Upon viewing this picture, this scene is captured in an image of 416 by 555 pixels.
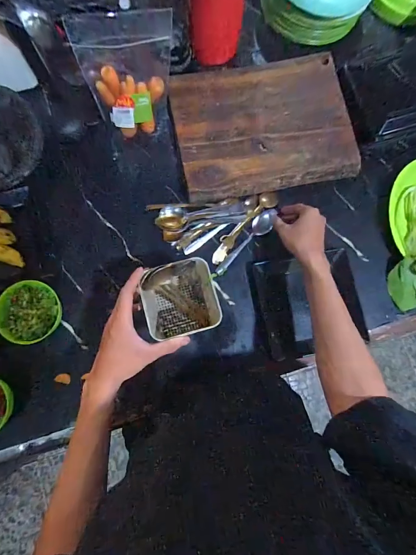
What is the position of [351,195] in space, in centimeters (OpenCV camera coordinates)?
(30.9, -17.6, 66.8)

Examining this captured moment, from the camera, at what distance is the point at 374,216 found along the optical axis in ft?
2.147

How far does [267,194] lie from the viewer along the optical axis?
649 millimetres

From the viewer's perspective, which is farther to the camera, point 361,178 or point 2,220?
point 361,178

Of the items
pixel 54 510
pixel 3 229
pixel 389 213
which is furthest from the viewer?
pixel 389 213

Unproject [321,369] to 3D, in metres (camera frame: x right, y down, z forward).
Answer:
(0.168, 0.136, 0.445)

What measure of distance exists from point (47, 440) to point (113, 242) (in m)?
0.396

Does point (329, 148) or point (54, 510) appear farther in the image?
point (329, 148)

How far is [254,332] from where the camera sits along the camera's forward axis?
1.978 feet

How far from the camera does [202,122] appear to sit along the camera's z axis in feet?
2.107

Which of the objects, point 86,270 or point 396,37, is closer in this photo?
point 86,270

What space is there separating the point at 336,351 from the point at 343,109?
20.86 inches

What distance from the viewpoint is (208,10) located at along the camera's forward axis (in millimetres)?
630

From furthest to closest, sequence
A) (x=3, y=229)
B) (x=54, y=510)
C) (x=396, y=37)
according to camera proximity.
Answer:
(x=396, y=37), (x=3, y=229), (x=54, y=510)

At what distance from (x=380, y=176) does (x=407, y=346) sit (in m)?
1.104

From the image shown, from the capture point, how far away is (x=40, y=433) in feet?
1.765

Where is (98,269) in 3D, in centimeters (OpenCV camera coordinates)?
(-22.3, -1.7, 60.8)

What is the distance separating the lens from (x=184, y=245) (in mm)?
625

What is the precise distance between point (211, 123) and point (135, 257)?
321mm

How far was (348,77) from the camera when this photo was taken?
688 millimetres

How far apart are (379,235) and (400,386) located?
1.129 meters

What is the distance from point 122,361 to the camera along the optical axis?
1.394ft

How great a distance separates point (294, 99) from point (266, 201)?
0.224m
